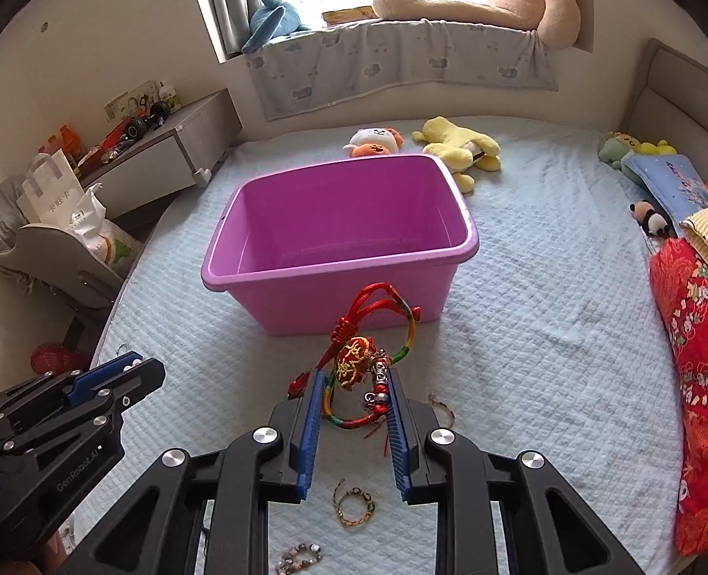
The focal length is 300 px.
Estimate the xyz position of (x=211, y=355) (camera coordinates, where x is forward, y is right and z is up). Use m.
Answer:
(0.500, -0.265, -0.123)

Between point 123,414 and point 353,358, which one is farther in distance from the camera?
point 123,414

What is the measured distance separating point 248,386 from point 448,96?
3.749 ft

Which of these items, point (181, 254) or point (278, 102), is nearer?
point (181, 254)

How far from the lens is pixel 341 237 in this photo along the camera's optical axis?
60.3cm

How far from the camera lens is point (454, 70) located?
84.5 centimetres

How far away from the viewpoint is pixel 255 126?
1.047 metres

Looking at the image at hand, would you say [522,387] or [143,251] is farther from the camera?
[143,251]

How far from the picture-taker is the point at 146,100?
0.833 metres

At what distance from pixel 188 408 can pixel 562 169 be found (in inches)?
45.13

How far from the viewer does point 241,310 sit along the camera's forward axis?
0.554 m

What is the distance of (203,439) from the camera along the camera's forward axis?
40.3cm

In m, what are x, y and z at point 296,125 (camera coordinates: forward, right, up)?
(1.048, -0.222, 0.646)

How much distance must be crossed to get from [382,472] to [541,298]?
0.406 meters

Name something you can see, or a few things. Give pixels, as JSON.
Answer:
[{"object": "folded red floral blanket", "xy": [696, 383]}, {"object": "brown beaded bracelet", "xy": [354, 504]}]

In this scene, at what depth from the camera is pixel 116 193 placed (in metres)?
0.755

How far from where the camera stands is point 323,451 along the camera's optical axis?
377mm
